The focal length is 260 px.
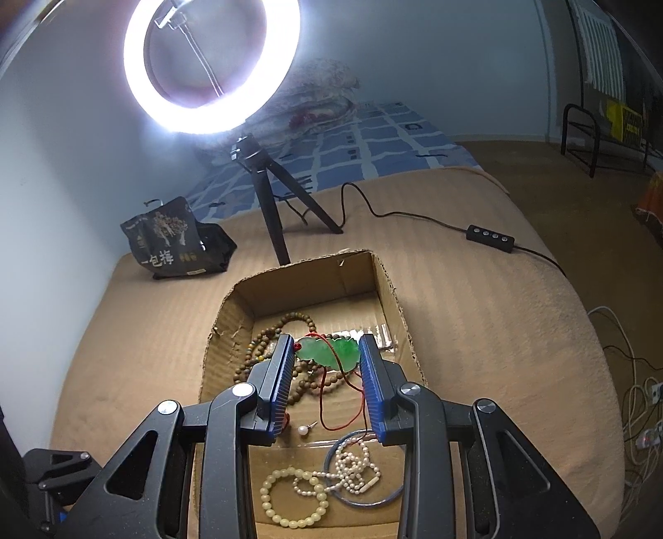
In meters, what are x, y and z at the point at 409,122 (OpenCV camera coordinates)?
(0.313, -0.573, 0.797)

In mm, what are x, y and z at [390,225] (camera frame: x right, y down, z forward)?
(96, -75, 368)

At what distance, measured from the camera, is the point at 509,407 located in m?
0.156

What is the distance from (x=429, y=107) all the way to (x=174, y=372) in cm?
166.1

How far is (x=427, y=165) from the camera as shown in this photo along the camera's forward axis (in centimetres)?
49.7

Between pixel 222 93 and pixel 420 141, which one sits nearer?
pixel 222 93

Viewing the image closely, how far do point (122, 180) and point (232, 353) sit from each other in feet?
2.569

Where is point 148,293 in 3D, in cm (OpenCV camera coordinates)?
(-37.5, 3.7, 44.3)

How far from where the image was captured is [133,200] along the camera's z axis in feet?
2.136

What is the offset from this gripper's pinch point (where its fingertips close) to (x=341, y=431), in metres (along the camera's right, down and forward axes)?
(0.012, 0.097, 0.060)

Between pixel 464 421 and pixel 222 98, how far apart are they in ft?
1.116

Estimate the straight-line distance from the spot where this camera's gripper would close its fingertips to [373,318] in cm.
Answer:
13.7

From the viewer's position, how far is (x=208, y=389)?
19.3 cm

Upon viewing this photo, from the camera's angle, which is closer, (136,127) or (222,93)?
(222,93)

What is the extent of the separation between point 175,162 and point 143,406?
3.166 ft

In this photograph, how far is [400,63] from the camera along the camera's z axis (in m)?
1.009

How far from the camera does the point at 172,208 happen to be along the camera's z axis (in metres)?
0.340

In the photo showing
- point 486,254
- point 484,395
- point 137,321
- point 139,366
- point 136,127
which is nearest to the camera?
point 484,395

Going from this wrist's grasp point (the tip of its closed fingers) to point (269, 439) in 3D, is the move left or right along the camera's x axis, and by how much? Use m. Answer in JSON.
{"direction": "left", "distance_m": 0.018}

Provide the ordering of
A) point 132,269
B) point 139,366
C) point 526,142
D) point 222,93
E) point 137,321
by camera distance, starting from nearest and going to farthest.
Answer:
point 222,93 < point 139,366 < point 137,321 < point 132,269 < point 526,142

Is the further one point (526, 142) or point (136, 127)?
point (526, 142)

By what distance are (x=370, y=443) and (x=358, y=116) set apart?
1.216 m

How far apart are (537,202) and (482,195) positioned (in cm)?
76.7

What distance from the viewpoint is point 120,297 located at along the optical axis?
47.2 cm

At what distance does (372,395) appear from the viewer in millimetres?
80

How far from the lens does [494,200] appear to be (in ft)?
1.136

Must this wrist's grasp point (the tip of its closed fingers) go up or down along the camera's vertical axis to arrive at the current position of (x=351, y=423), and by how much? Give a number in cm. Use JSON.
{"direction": "down", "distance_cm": 9.0}
